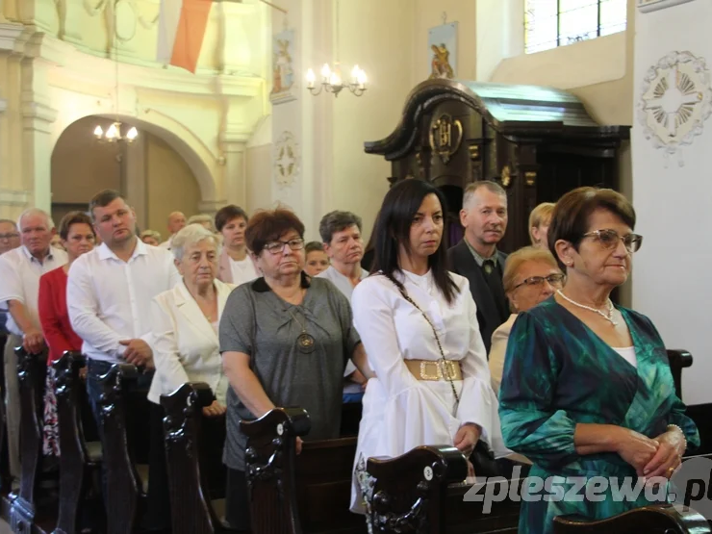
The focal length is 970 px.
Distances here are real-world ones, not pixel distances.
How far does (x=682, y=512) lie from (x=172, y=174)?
1497cm

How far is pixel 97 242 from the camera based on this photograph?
656cm

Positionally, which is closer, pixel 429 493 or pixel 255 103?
pixel 429 493

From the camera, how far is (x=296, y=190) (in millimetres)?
11327

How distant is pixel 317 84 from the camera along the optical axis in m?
11.0

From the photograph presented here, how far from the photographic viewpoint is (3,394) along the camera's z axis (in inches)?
256

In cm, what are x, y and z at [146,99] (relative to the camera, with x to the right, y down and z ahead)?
(-322, -258, 1485)

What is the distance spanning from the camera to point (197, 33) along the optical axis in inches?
459

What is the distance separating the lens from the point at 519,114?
8.28 metres

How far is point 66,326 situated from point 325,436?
2527 mm

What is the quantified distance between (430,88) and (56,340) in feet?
15.0

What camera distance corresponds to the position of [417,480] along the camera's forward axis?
8.27 feet

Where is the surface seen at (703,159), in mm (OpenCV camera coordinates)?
(2273, -704, 6353)

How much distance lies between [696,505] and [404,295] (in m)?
1.13

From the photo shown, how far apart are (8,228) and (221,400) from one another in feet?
11.6

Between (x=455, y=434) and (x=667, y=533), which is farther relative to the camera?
(x=455, y=434)

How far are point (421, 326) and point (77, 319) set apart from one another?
261 centimetres

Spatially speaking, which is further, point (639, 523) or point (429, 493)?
point (429, 493)

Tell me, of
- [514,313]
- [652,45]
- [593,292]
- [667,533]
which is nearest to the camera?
[667,533]

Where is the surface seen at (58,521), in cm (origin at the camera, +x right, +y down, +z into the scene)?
(-160, 137, 519)

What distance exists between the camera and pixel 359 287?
10.9ft

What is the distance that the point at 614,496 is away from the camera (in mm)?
2268

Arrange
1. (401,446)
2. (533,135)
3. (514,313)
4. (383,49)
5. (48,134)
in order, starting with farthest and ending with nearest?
(48,134), (383,49), (533,135), (514,313), (401,446)
